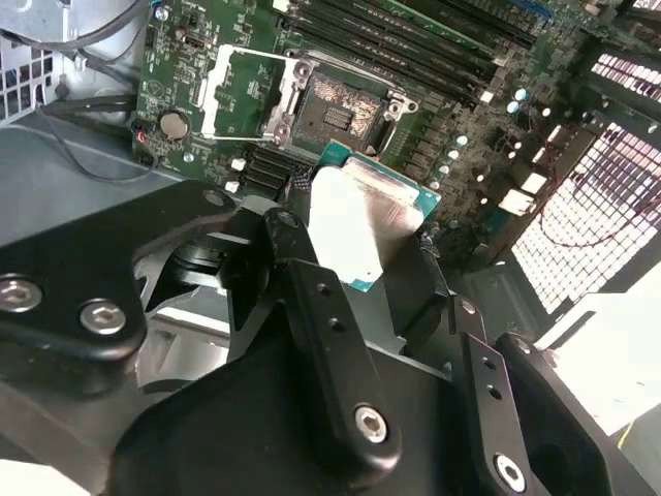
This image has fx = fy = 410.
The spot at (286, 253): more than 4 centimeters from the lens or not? Yep.
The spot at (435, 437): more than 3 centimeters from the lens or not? Yep.
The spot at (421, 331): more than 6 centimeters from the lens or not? Yep.
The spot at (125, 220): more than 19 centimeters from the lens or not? Nope.
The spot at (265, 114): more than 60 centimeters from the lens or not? Nope.
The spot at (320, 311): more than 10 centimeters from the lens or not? Nope.
